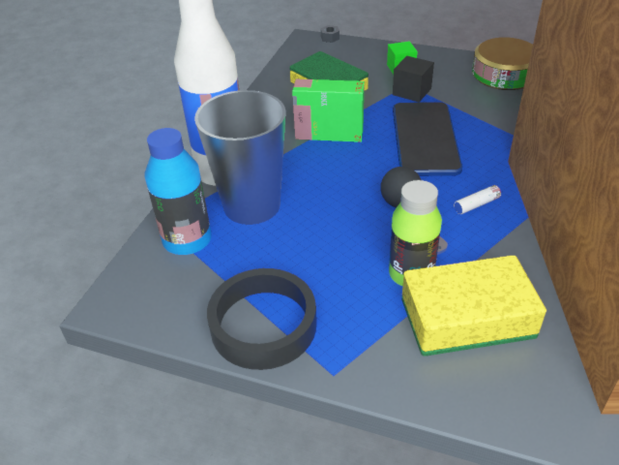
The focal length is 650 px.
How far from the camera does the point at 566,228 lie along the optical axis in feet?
1.809

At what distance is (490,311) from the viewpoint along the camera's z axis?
0.519 m

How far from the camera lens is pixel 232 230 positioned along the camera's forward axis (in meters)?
0.656

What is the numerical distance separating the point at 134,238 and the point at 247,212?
0.117 m

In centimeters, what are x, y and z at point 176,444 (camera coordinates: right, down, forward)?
(-28.4, 45.1, 138.0)

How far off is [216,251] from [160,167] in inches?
4.22

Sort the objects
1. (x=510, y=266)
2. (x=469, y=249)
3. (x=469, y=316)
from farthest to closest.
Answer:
(x=469, y=249)
(x=510, y=266)
(x=469, y=316)

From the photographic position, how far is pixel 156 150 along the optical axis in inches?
22.07

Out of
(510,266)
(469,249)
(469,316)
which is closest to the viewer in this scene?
(469,316)

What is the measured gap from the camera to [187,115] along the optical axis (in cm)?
66.2

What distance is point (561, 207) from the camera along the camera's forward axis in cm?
56.2

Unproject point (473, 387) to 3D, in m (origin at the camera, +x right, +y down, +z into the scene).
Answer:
(0.130, 0.123, 0.511)

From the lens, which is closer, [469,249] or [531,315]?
[531,315]

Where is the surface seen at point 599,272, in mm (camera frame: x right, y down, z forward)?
(218, 30, 487)

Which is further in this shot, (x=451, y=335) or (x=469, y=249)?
(x=469, y=249)

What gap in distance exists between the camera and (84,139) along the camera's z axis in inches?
88.12

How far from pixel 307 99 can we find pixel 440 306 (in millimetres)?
313

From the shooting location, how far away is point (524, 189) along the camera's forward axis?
664mm

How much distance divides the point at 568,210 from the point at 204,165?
367 millimetres

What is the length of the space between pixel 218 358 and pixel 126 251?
0.553 ft

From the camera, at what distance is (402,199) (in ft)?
1.769

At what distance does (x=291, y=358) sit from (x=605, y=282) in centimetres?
24.9

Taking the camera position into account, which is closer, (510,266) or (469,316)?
(469,316)
